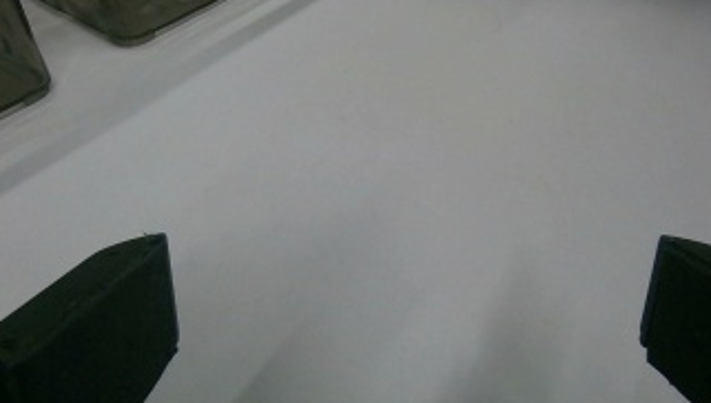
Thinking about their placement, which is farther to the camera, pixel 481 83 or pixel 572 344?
pixel 481 83

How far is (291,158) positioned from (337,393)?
8.4 cm

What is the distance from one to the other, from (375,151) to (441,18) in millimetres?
108

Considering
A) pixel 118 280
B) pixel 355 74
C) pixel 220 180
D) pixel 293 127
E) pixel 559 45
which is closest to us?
pixel 118 280

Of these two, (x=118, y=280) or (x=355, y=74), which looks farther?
(x=355, y=74)

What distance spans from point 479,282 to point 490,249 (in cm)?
1.4

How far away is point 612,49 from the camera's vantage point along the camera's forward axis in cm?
24.6

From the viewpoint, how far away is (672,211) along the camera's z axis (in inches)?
6.90

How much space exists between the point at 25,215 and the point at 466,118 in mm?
158

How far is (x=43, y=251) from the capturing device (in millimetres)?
138

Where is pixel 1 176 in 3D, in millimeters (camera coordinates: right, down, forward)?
(-112, -8, 154)

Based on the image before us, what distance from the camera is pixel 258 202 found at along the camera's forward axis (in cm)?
15.8

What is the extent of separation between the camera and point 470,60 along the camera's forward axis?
0.23 m

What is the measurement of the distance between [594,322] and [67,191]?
0.17 metres

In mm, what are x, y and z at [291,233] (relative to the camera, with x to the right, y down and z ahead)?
(-20, 10, 151)

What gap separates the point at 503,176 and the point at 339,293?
0.08m

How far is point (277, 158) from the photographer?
0.17 meters

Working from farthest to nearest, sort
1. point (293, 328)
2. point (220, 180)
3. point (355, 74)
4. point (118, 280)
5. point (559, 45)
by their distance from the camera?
1. point (559, 45)
2. point (355, 74)
3. point (220, 180)
4. point (293, 328)
5. point (118, 280)

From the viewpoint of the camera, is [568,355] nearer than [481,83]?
Yes

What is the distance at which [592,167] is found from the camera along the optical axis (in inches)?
7.35

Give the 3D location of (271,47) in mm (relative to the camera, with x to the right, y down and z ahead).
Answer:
(-37, -67, 214)

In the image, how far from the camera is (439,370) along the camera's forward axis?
0.13 metres

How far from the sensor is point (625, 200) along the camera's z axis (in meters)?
0.18
